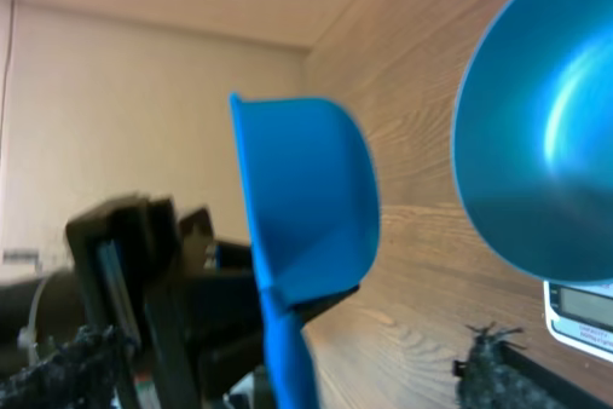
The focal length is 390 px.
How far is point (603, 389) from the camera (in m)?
0.28
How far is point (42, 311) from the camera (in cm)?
13.6
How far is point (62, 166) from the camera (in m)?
0.81
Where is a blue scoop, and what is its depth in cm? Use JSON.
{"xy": [304, 156], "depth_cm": 12.6}
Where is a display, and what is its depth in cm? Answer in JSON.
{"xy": [605, 310], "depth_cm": 26.0}
